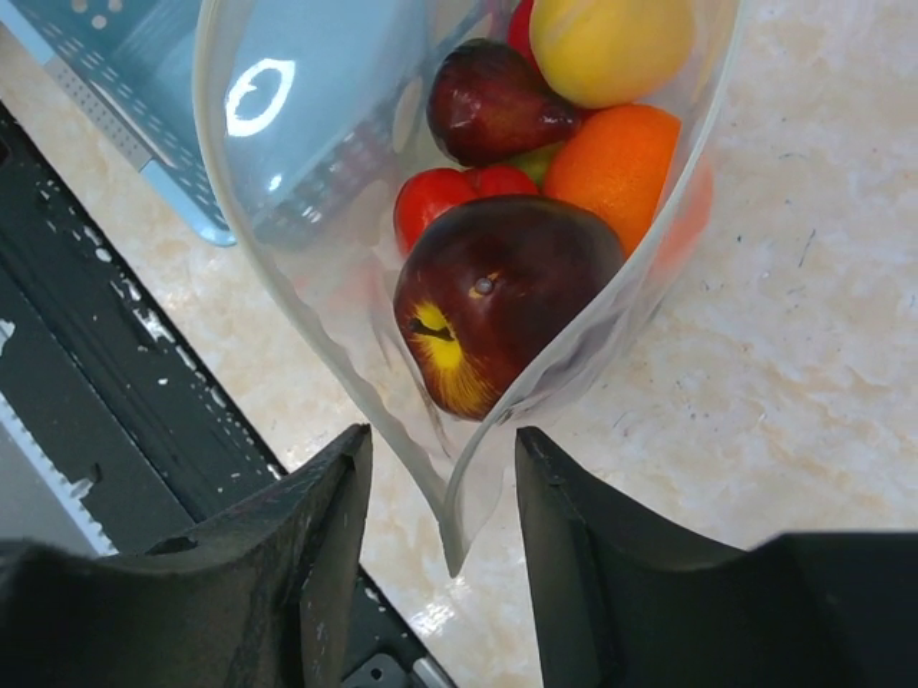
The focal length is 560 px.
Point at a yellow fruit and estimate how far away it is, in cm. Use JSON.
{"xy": [607, 53], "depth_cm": 21.4}
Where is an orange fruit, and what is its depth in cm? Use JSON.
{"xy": [610, 171], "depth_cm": 22.3}
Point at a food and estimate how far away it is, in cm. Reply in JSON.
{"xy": [502, 271], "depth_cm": 16.6}
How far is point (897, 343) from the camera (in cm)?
32.3
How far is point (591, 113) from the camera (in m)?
0.23
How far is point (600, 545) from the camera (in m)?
0.07
